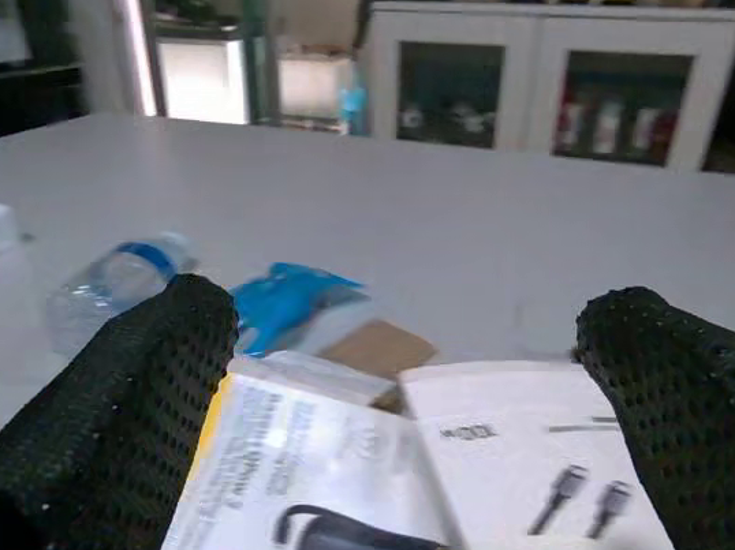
<question>i need the depth for the package at pixel (388, 467)
Measure in centimeters. Roughly is fine. Format: JSON</question>
<answer>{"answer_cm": 22}</answer>
<question>For this image, determine the depth of the spot at pixel (303, 284). Measure in centimeters. Roughly is fine. Format: JSON</question>
<answer>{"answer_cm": 36}</answer>
<question>Depth ordering question: the spot at pixel (635, 452) in front of the spot at pixel (104, 371) relative to the camera? Format: JSON</question>
<answer>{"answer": false}</answer>
<question>Let me know the depth of the spot at pixel (249, 404). Measure in centimeters. Roughly is fine. Format: JSON</question>
<answer>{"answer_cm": 23}</answer>
<question>Camera distance of the spot at pixel (339, 388), in centimeters? Roughly is fine. Format: JSON</question>
<answer>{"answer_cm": 29}</answer>
<question>How far off is the spot at pixel (402, 42) from whoever took this picture, in centimeters? Roughly is fine. Format: JSON</question>
<answer>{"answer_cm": 112}</answer>
<question>Give me the range from the camera to the spot at pixel (294, 461). Measure in centimeters. Roughly is fine. Format: JSON</question>
<answer>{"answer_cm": 22}</answer>
<question>Between the spot at pixel (339, 388) and the package at pixel (388, 467), what's the distance, in centimeters? Roughly is fine. Format: JSON</question>
<answer>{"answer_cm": 8}</answer>
